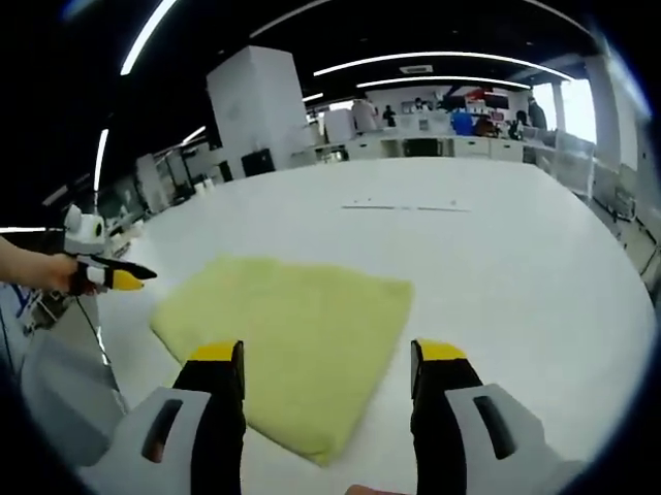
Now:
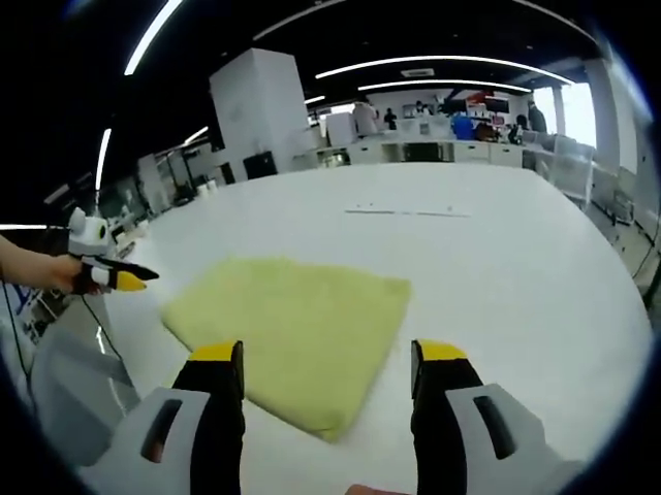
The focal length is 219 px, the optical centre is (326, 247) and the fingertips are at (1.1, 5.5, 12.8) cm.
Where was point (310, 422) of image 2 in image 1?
[303, 443]
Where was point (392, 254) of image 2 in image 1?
[392, 251]
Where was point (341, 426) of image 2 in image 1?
[333, 449]
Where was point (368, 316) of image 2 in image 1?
[365, 320]
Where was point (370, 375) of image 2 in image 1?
[371, 384]
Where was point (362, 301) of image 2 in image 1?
[358, 304]
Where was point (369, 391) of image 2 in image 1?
[370, 398]
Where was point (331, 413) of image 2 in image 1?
[324, 434]
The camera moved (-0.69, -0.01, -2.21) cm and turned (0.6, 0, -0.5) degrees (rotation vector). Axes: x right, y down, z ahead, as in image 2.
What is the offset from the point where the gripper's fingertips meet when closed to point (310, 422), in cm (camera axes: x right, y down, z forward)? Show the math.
In image 1: (303, 443)
Lens distortion: too large to triangulate
Depth by eye: about 14.7 cm
Right of the camera: about -1.4 cm
Down from the camera: about 15.4 cm
From the fingertips = (right, down, depth) - fingertips = (-1.4, 15.4, 14.7) - (1.1, 5.5, 12.8) = (-2.5, 9.9, 1.9) cm
Would closing now pinch that exact spot? no
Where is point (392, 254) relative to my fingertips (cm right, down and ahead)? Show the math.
In image 1: (392, 251)
Lens distortion: small
Without the rotation = (392, 251) rotated by (-0.6, 0, 0.5) degrees = (392, 254)
Shift in x = 392 - 392 = 0 px, too small to triangulate
Depth by eye: about 35.2 cm
Right of the camera: about 11.1 cm
Down from the camera: about 1.0 cm
From the fingertips = (right, down, depth) - fingertips = (11.1, 1.0, 35.2) - (1.1, 5.5, 12.8) = (10.0, -4.5, 22.4) cm
Would closing now pinch that exact spot? no
